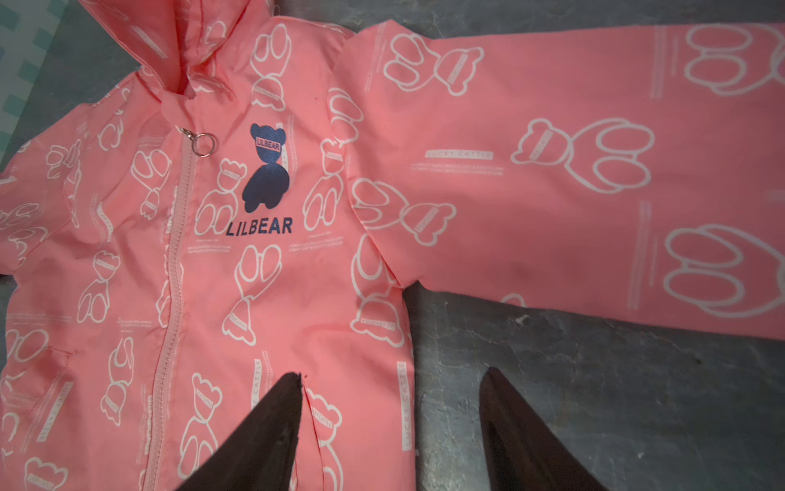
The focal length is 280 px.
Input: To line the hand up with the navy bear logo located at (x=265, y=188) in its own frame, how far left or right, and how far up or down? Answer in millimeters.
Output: You'd move 100 mm to the left and 23 mm up.
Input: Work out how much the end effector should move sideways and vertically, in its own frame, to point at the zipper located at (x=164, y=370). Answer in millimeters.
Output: To center the zipper located at (x=164, y=370) on the tool axis, the gripper moves 182 mm to the left and 101 mm down.
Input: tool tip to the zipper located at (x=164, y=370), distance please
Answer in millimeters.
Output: approx 227 mm
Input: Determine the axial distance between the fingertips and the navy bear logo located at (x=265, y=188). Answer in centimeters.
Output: Estimated 15.4 cm.
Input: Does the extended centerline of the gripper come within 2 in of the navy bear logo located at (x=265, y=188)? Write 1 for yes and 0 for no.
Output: 0
